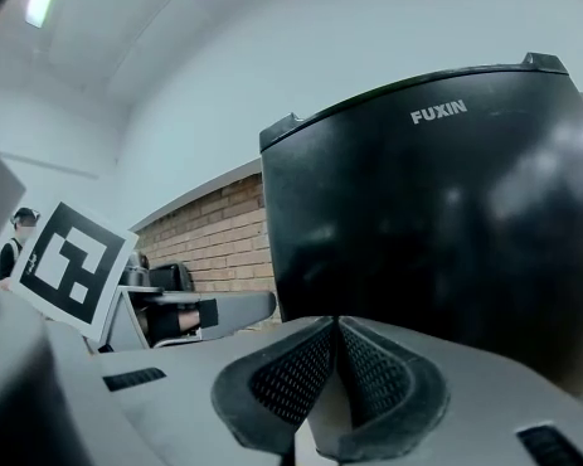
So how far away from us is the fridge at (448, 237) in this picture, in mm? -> Somewhere near 121 millimeters.
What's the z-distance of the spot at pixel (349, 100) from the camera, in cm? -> About 17.0 centimeters from the camera.
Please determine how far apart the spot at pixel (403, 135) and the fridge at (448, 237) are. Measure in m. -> The distance is about 0.100 meters.
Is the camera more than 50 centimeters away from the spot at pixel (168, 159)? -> Yes.
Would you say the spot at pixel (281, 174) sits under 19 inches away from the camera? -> Yes.
